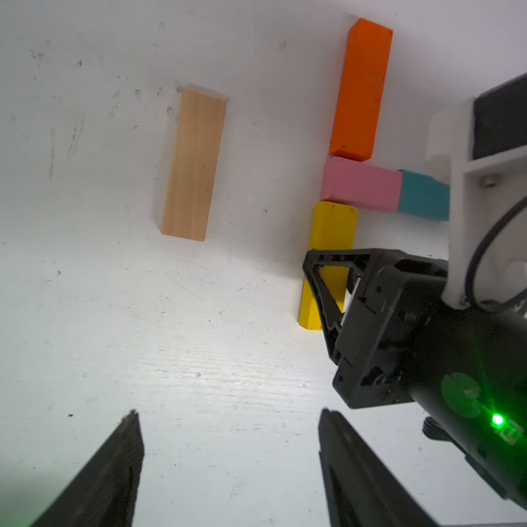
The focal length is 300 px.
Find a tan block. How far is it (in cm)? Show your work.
Position in the image: (193, 163)
Opposite edges: (172, 161), (216, 167)
Span in the image = √((216 - 172)² + (167 - 161)²) = 44 px
Actual span ≈ 2.8 cm
Depth = focal length × actual span / span in the image = 300 × 2.8 / 44 = 19.1 cm
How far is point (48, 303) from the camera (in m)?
0.189
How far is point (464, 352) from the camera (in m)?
0.114
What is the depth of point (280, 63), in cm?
20.9
